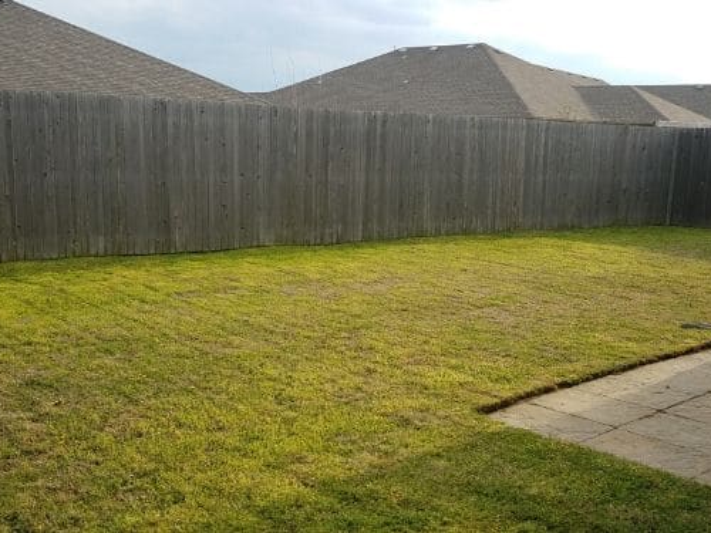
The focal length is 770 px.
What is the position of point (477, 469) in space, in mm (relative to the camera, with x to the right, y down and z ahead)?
(491, 821, 3093)

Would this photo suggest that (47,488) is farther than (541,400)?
No

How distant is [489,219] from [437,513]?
9.52 metres

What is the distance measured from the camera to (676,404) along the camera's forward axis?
4046 millimetres

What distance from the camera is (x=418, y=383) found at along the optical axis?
423 cm

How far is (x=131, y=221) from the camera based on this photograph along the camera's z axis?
8.62 meters

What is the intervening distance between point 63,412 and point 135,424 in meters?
0.40

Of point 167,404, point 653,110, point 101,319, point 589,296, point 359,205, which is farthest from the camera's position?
point 653,110

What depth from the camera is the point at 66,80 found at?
12728 mm

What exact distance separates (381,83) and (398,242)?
14.8m

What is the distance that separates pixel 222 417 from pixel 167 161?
5691 mm

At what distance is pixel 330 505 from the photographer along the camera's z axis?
2767 mm

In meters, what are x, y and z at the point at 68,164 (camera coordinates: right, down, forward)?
(-3.00, -1.07, 8.14)

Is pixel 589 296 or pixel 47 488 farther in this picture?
pixel 589 296

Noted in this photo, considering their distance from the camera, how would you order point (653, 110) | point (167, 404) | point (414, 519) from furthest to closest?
point (653, 110) > point (167, 404) > point (414, 519)

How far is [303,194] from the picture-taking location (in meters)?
9.91

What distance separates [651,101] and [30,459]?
1099 inches

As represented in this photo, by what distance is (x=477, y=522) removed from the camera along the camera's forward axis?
2.67m

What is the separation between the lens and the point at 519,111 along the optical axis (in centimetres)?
2158

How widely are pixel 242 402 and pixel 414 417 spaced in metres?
0.86

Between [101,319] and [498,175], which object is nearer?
[101,319]

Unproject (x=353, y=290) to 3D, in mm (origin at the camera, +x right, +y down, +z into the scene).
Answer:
(-18, 219, 6967)

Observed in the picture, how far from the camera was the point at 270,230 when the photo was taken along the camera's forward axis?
968 cm
